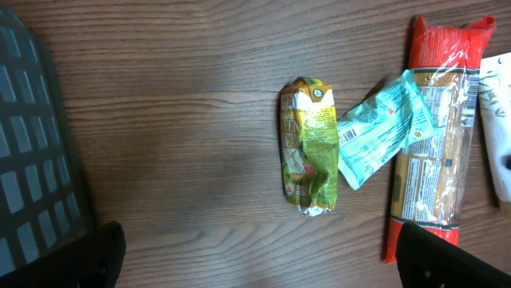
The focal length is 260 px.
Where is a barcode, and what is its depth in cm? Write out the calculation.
Location: (469, 109)
Edge pixels: (469, 113), (474, 75)
Span in the image = √((474 − 469)² + (113 − 75)²) = 38 px
Actual span ≈ 4.2 cm
Distance from the camera = focal length × actual span ÷ span in the image = 260 × 4.2 ÷ 38 = 28.7 cm
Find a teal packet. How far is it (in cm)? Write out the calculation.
Location: (389, 122)
Edge pixels: (363, 102), (397, 152)
Span in the image = √((397 − 363)² + (152 − 102)²) = 60 px
Actual span ≈ 6.9 cm
Distance from the camera = focal length × actual span ÷ span in the image = 260 × 6.9 ÷ 60 = 29.9 cm
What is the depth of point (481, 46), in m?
0.285
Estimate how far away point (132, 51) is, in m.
0.275
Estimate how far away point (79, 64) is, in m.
0.270
